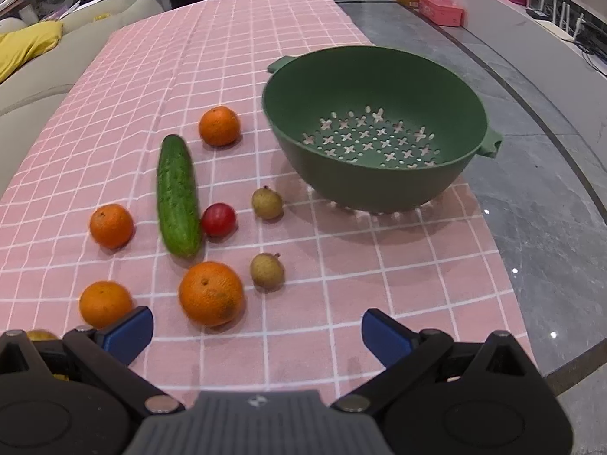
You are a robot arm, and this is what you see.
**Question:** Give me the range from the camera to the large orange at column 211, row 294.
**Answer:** 8.5 in

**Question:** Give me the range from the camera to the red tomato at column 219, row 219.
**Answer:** 10.7 in

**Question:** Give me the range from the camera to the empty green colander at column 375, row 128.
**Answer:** 13.1 in

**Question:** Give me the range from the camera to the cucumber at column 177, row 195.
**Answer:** 10.8 in

